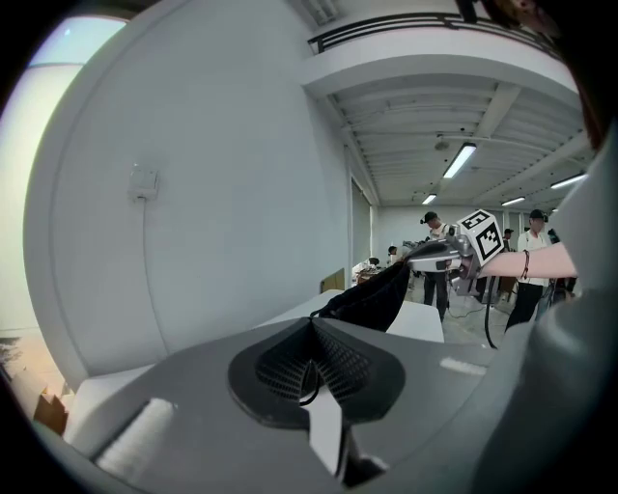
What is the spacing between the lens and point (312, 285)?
1.103 meters

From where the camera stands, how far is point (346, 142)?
5.855ft

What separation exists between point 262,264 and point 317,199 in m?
0.731

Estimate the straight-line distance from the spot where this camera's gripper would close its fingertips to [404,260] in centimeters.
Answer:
23.7

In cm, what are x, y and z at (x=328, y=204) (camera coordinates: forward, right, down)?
(135.2, 20.5, -40.0)

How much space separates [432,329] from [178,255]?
2.977 ft

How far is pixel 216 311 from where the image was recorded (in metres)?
0.475

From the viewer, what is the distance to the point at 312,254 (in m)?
1.100

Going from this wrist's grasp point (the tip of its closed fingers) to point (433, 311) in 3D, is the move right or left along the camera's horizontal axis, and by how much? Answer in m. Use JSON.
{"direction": "right", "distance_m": 0.564}

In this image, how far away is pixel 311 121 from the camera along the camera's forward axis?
1026 millimetres

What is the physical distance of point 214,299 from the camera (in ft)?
1.552

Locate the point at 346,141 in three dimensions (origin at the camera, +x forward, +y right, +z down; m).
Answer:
(1.769, 0.551, -1.489)

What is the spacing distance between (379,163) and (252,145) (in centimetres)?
298.2

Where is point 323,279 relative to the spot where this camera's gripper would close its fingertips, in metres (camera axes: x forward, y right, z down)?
(1.156, 0.130, 0.247)

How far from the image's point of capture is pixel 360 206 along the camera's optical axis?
11.784 ft

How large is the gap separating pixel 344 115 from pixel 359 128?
1.198 ft

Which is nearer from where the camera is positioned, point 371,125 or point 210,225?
point 210,225

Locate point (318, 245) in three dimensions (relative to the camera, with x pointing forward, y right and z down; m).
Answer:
(1.176, 0.088, -0.001)

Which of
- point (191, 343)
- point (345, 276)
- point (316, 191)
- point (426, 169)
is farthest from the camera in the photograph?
point (426, 169)

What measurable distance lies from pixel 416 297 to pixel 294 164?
3.977 metres

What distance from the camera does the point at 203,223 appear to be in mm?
443

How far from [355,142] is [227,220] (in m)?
2.342

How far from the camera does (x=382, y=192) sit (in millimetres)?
4360

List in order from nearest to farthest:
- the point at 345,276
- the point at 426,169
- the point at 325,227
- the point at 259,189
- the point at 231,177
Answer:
the point at 231,177 < the point at 259,189 < the point at 325,227 < the point at 345,276 < the point at 426,169

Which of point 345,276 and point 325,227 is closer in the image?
point 325,227

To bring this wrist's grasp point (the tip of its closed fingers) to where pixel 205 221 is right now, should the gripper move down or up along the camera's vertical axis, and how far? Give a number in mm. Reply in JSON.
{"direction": "up", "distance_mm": 139}

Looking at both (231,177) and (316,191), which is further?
(316,191)
